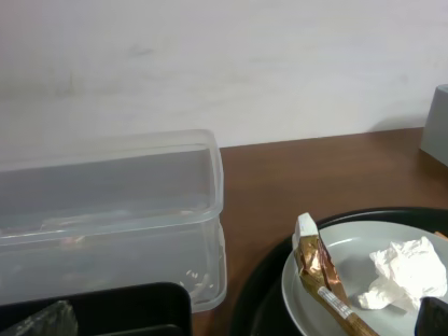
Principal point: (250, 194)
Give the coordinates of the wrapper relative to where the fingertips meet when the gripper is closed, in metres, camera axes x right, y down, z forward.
0.066, 0.045, 0.193
